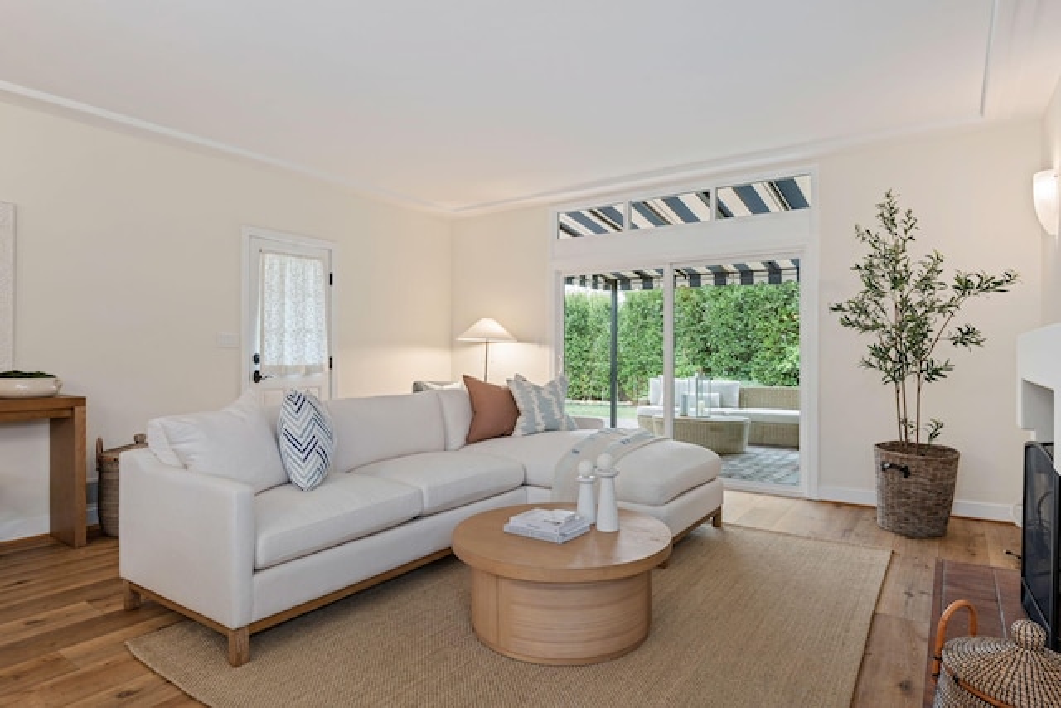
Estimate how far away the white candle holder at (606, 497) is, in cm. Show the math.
Edges: (607, 453), (607, 532)
Actual span ~ 31.8 cm
Span in the image = 532 - 453 = 79 px
Focal length ~ 640 px
Depth = focal length * actual span / span in the image = 640 * 31.8 / 79 = 257.6 cm
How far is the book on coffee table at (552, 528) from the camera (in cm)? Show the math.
Edges: (509, 518), (588, 531)
Actual span ~ 31.4 cm
Span in the image = sqrt((588 - 509)**2 + (531 - 518)**2) = 80 px
Depth = focal length * actual span / span in the image = 640 * 31.4 / 80 = 251.2 cm
